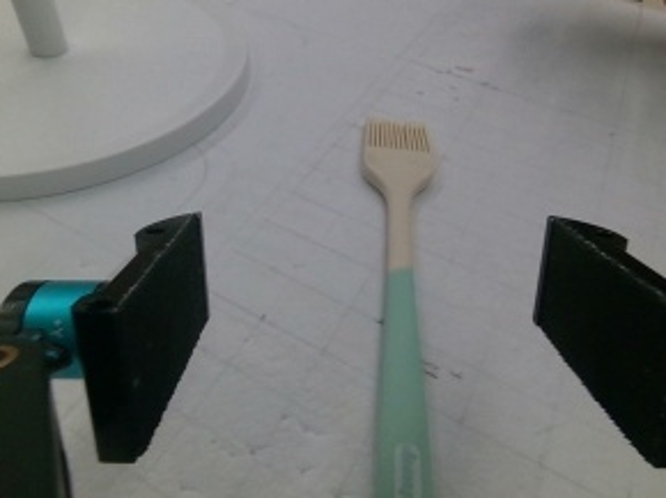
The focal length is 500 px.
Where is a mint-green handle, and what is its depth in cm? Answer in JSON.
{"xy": [403, 469], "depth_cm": 13.8}
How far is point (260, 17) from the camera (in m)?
0.334
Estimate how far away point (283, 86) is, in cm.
27.6
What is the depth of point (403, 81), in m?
0.289
